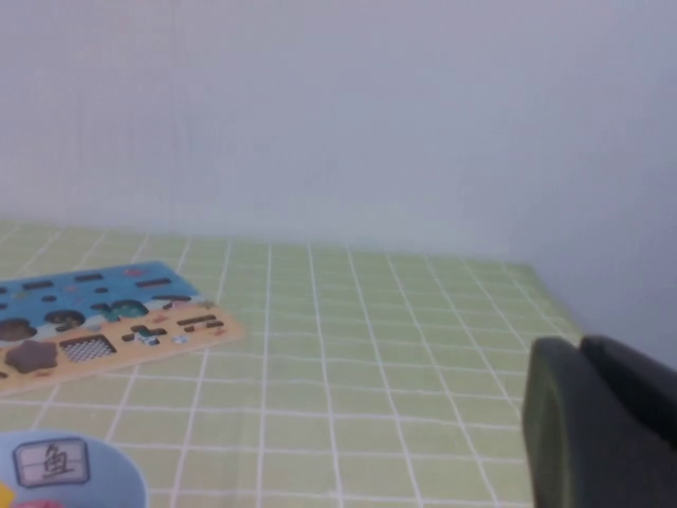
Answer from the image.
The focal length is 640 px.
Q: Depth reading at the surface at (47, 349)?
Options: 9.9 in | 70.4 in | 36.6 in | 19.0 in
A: 19.0 in
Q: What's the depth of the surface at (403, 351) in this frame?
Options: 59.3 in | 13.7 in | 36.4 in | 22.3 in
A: 22.3 in
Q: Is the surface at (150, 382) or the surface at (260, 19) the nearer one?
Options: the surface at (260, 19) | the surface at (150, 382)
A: the surface at (150, 382)
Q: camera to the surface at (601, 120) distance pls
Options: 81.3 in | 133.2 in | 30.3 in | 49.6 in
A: 30.3 in
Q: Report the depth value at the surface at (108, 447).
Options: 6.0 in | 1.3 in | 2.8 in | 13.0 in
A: 13.0 in
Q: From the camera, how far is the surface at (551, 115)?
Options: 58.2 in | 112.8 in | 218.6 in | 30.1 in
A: 30.1 in
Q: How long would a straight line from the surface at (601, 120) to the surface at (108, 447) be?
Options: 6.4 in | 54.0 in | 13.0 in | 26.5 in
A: 26.5 in
